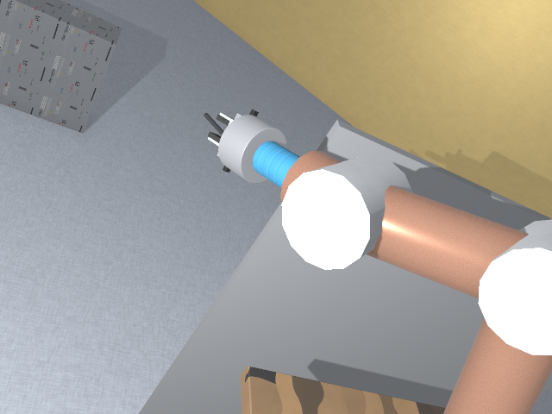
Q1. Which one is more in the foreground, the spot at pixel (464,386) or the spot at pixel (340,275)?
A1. spot at pixel (464,386)

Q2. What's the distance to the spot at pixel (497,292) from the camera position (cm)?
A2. 49.1

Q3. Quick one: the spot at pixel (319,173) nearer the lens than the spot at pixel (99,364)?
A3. yes

